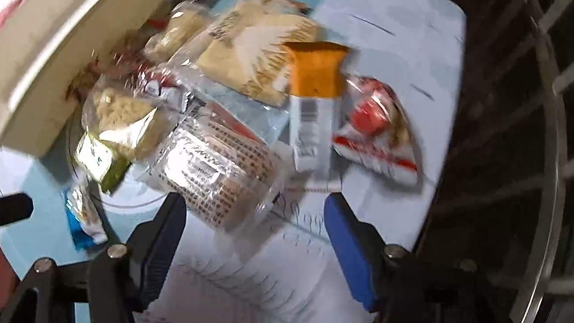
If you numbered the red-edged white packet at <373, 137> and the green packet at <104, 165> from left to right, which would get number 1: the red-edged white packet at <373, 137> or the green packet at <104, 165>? the green packet
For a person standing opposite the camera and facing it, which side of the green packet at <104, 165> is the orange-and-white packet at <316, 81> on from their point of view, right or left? left
